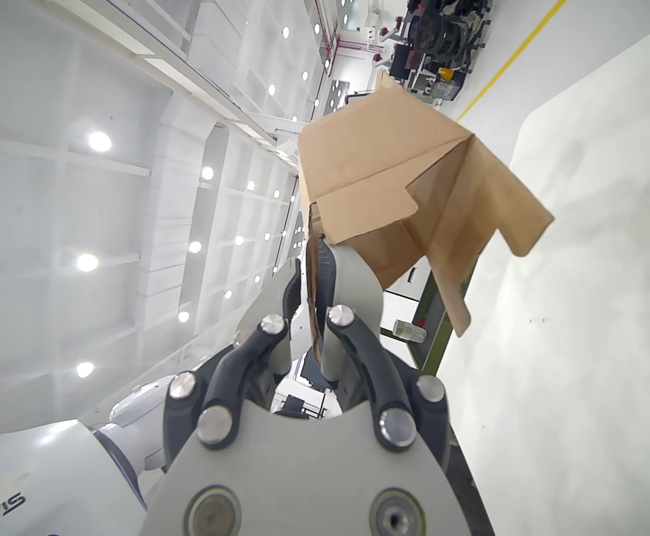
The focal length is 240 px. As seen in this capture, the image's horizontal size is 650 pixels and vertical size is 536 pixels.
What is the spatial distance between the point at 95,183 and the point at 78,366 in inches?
102.77

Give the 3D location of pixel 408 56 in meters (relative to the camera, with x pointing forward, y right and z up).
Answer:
(3.457, 1.440, 3.037)

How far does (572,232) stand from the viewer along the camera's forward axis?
0.883 feet

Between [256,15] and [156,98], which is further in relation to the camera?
[256,15]

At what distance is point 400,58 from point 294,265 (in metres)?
4.720

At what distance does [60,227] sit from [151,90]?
214.8 cm

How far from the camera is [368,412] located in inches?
2.39

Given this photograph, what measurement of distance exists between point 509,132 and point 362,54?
21.103 feet

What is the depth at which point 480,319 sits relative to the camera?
1.404ft

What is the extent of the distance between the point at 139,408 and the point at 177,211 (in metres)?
4.329

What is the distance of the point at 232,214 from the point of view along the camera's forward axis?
205.92 inches

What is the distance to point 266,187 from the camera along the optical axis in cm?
606.5

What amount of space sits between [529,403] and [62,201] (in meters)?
4.168

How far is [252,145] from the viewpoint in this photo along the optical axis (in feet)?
17.003

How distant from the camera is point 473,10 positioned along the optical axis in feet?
9.762

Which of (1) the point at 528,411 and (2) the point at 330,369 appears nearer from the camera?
(2) the point at 330,369

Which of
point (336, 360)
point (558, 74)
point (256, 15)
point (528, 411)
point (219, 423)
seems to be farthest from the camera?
point (256, 15)

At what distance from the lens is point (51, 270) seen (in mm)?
2823

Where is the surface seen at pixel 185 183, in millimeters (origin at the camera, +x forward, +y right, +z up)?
(4047, -2144, 1251)

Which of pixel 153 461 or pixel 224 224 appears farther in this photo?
pixel 224 224

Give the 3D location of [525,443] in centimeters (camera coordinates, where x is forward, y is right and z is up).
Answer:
(25.6, 25.2, -21.9)

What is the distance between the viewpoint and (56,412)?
3117mm

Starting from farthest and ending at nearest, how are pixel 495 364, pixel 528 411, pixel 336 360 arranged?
pixel 495 364
pixel 528 411
pixel 336 360
